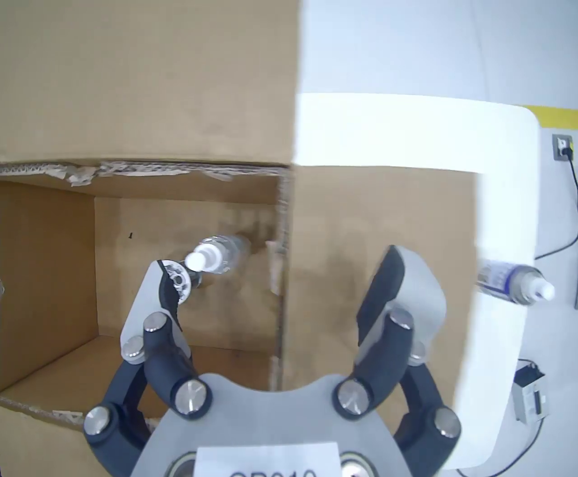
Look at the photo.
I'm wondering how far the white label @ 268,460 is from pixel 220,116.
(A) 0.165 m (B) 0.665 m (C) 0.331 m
(A) 0.165 m

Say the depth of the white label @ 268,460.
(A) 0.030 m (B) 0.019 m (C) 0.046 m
(C) 0.046 m

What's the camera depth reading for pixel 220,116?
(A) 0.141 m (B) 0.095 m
(A) 0.141 m

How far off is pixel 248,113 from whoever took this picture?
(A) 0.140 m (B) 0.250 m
(A) 0.140 m

